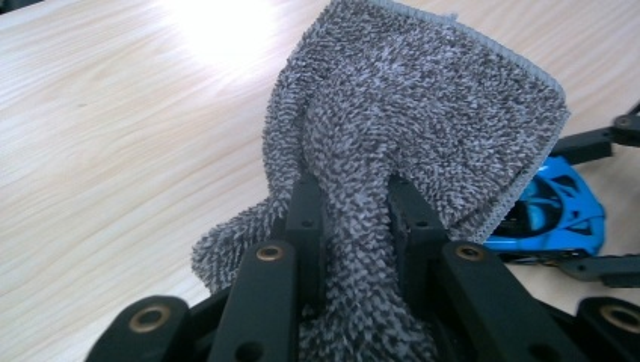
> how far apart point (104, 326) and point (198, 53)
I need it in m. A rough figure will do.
0.20 m
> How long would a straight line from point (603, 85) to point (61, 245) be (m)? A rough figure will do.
0.40 m
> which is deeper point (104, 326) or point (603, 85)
point (603, 85)
